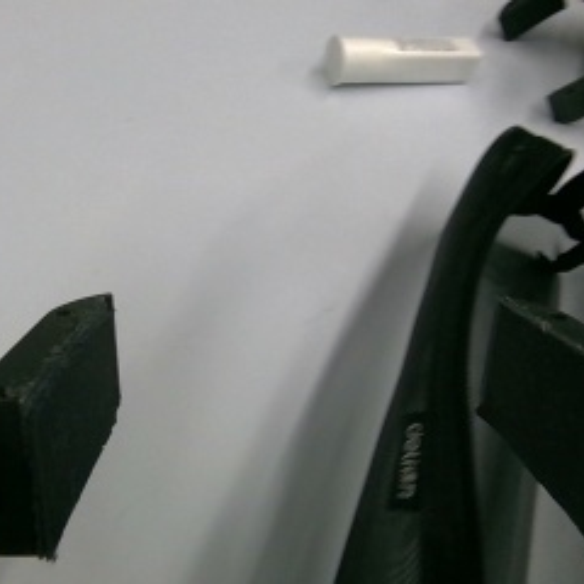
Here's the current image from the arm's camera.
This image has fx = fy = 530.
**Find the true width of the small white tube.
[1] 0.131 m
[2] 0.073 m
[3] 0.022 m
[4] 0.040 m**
[3]

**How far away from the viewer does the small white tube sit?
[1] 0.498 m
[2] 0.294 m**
[2]

